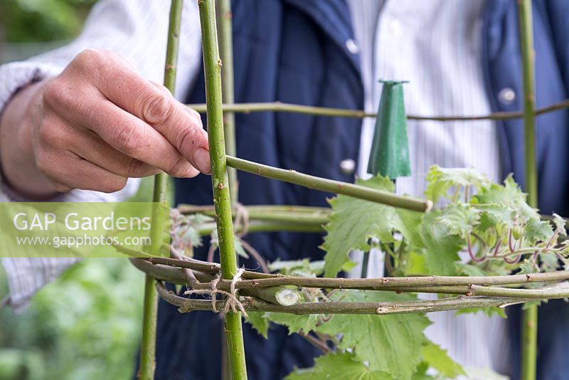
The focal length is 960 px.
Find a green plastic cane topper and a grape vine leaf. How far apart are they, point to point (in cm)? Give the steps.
Green plastic cane topper: at (390, 134), depth ~ 78.6 cm
Grape vine leaf: at (363, 225), depth ~ 72.4 cm
Gap in the image plane ~ 7.7 cm
Depth gap = 78.6 - 72.4 = 6.2 cm
Distance = sqrt(gap in the image plane**2 + depth gap**2) = sqrt(7.7**2 + 6.2**2) = 9.9 cm
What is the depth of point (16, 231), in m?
0.983
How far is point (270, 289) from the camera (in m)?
0.636
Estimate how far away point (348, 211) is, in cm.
74.7
